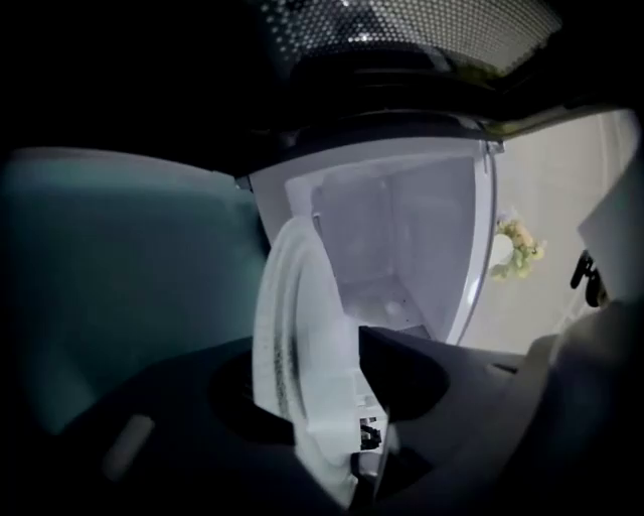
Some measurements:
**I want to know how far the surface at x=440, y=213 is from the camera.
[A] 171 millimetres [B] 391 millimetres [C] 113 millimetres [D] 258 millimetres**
A

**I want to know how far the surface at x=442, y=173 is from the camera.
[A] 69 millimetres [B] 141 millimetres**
B

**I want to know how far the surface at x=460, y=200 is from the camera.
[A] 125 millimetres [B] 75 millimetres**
A

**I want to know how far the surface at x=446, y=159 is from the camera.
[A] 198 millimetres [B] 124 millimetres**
B

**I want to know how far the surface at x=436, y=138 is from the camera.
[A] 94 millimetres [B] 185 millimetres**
A

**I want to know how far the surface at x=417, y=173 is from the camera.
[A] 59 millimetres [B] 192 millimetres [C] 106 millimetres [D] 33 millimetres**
B

